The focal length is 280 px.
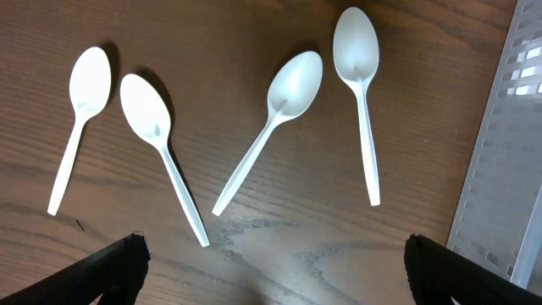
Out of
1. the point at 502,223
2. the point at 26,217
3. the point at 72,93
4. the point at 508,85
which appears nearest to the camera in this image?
the point at 502,223

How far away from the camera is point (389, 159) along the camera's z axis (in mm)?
244

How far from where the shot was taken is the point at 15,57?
25.0 cm

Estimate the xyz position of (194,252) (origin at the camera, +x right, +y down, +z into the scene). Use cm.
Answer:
(-7.5, 9.6, 26.4)

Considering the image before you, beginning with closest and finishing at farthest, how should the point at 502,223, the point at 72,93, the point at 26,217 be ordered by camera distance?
the point at 502,223 < the point at 72,93 < the point at 26,217

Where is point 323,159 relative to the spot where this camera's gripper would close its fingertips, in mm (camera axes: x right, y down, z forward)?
(47, -28, 152)

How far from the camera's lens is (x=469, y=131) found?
0.238 meters

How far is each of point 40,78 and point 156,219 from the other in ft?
0.550

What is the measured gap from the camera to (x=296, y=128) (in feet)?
0.803

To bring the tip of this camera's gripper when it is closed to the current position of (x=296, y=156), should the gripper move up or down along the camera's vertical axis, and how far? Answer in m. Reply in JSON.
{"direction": "up", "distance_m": 0.031}

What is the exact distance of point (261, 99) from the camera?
0.243 meters

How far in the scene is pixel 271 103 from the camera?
236mm

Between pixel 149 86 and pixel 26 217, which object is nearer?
pixel 149 86

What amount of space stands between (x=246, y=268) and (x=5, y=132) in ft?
0.861

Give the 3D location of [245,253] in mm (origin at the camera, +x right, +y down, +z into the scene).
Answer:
(-26, 96, 261)

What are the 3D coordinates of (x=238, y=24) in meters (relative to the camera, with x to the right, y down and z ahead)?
(-0.030, -0.111, 0.237)

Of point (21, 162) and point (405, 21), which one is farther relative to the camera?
point (21, 162)

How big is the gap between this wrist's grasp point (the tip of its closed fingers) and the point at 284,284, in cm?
19.2

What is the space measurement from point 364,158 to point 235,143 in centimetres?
11.7

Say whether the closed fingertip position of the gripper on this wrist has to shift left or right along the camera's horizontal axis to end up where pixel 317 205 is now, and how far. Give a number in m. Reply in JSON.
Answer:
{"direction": "right", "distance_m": 0.042}

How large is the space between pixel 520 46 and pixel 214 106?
0.819 ft

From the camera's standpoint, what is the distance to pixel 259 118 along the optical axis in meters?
0.245

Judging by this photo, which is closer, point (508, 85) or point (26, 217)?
point (508, 85)

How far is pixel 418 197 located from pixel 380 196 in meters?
0.034

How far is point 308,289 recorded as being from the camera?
263 millimetres

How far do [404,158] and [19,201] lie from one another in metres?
0.367

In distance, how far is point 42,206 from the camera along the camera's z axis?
0.871 feet
